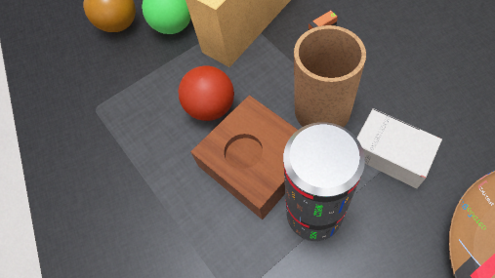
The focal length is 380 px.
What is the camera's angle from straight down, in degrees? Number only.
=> 28
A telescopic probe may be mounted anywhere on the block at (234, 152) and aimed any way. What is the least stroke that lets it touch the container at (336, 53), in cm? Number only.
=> 2
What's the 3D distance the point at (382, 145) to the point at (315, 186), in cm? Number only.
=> 15
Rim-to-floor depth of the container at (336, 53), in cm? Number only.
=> 9
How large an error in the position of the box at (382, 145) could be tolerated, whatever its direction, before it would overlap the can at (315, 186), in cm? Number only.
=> 4
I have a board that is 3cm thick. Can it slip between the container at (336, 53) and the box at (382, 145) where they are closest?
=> No.
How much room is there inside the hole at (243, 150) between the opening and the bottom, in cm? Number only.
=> 1
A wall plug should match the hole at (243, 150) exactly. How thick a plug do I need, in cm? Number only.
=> 4
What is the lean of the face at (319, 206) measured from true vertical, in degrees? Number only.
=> 0
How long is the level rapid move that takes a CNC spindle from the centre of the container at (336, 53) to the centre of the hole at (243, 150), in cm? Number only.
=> 10
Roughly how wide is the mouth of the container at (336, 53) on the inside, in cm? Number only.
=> 5
